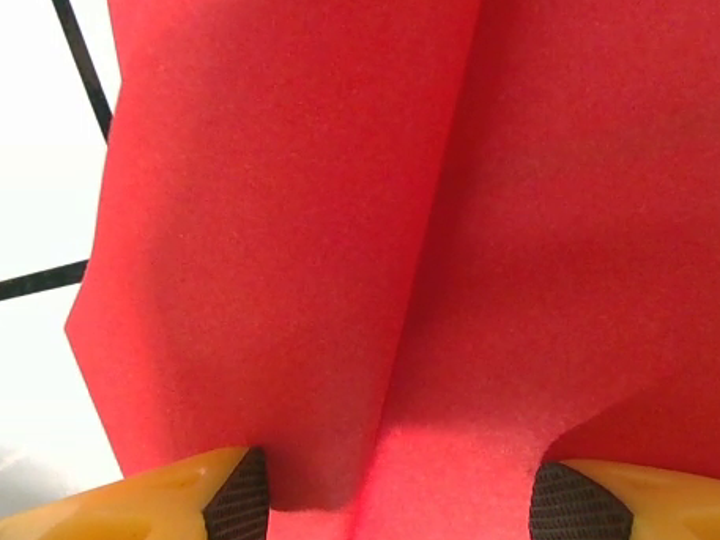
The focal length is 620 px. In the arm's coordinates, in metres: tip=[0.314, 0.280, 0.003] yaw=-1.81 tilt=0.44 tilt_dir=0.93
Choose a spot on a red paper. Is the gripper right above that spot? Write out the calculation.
Red paper: pixel (608, 301)
Spot straight below the gripper: (416, 475)
Gap right in the picture ≈ 0.025 m
Gap up in the picture ≈ 0.032 m
Picture right, in the arm's axes = (cos(yaw), sin(yaw)) = (cos(-1.81), sin(-1.81)) = (-0.237, -0.972)
Picture up, in the arm's axes = (-sin(yaw), cos(yaw)) = (0.972, -0.237)
Move = gap right * picture right + gap up * picture up = 0.025 * (-0.237, -0.972) + 0.032 * (0.972, -0.237) = (0.025, -0.032) m
Goal = tip + move = (0.314, 0.280) + (0.025, -0.032) = (0.339, 0.248) m
Distance to move = sqrt(0.025^2 + (-0.032)^2) = 0.041 m
Lined up (within 0.02 m)? 0.041 >= 0.02, so no
